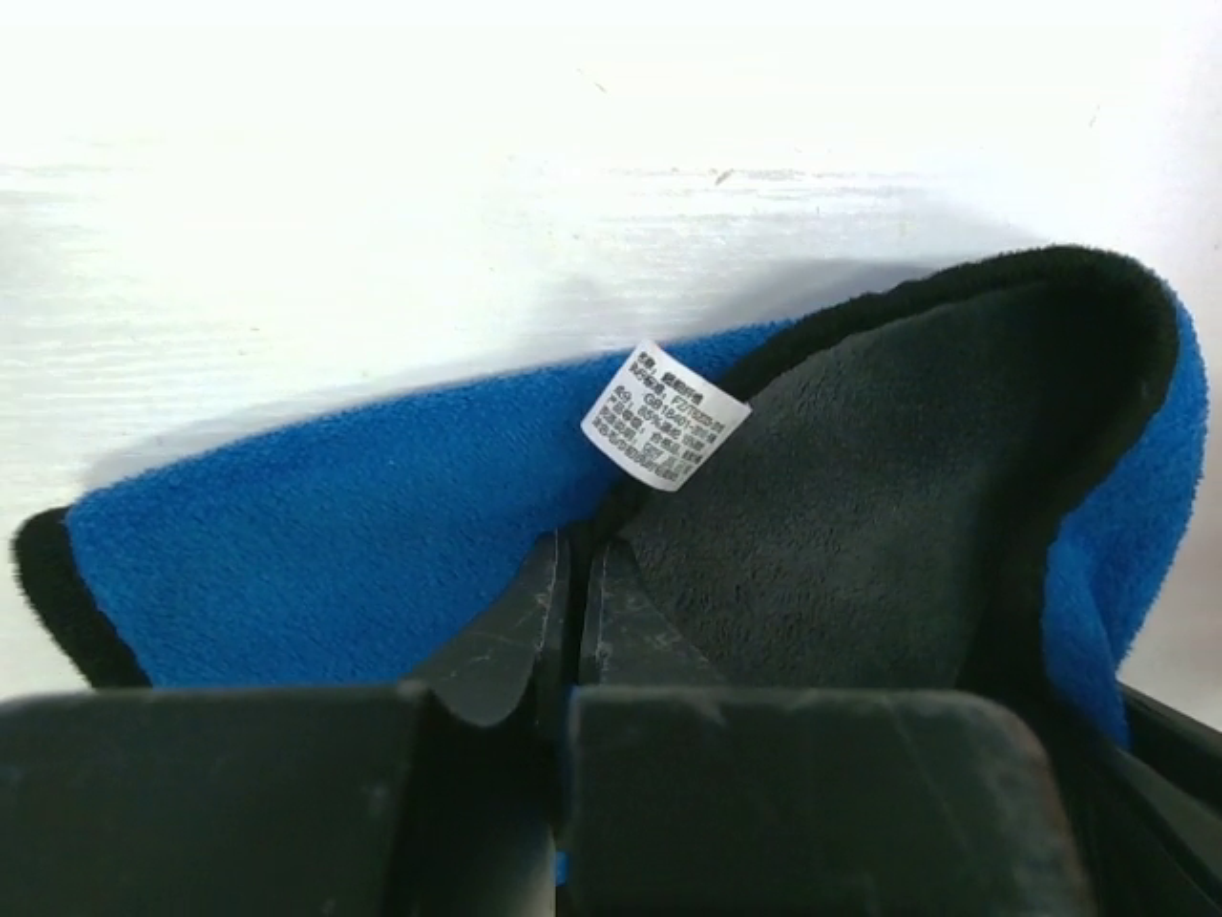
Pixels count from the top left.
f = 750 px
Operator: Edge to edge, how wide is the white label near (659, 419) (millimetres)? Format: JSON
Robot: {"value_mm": 22}
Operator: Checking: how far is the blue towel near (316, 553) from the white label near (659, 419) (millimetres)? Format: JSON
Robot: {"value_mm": 70}
